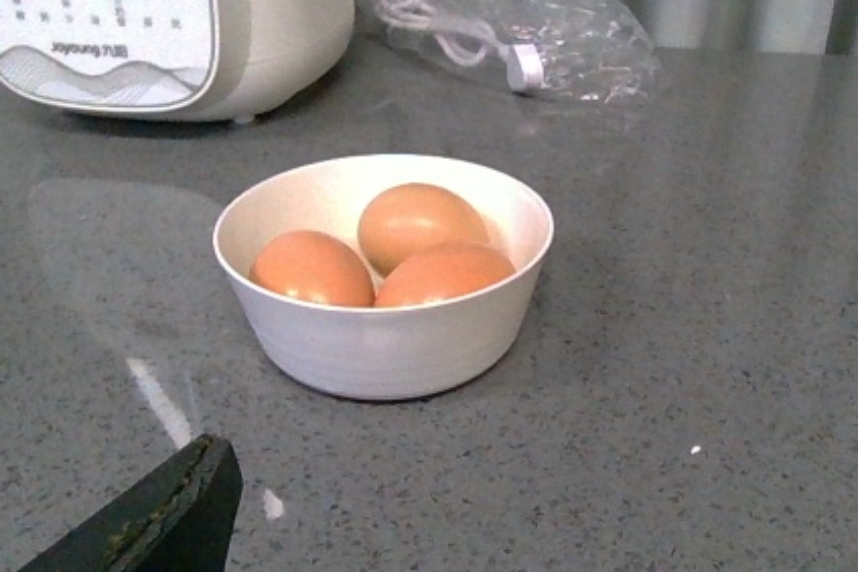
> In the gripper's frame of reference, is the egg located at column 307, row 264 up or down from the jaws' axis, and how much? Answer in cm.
down: 6.0 cm
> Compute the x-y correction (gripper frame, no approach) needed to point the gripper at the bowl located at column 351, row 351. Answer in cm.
left: 5.0 cm, down: 7.5 cm
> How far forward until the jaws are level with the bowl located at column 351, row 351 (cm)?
approximately 12.9 cm
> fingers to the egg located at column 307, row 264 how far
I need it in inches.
approximately 7.2 in
